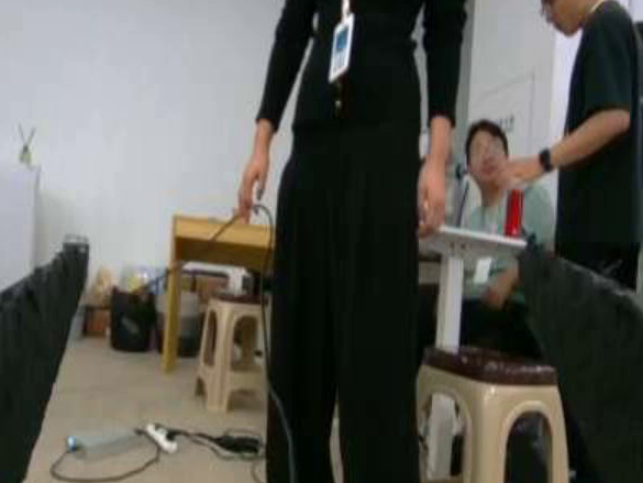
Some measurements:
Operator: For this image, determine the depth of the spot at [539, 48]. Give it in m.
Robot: 3.86
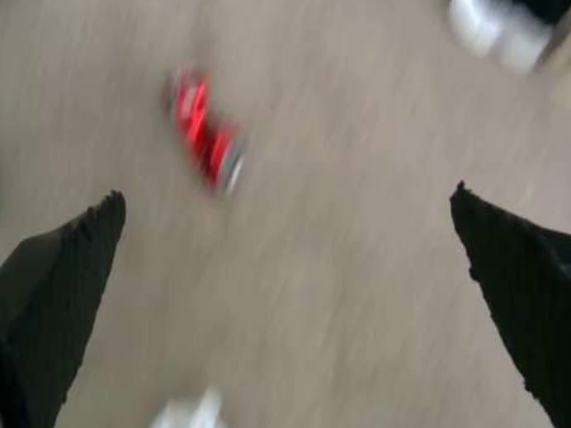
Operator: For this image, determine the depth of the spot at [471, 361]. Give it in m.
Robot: 0.57
